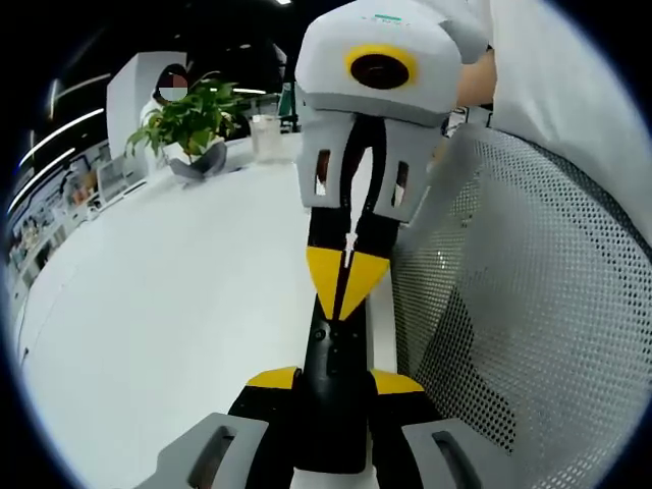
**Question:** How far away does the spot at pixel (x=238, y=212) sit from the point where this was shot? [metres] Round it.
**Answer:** 0.31 metres

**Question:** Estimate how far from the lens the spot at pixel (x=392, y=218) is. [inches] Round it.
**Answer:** 5 inches

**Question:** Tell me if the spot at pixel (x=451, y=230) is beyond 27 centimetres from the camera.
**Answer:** no

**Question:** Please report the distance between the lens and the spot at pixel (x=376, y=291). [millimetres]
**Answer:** 184 millimetres

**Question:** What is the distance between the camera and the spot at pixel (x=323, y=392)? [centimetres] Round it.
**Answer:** 10 centimetres

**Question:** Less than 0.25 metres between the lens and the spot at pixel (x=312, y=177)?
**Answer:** yes

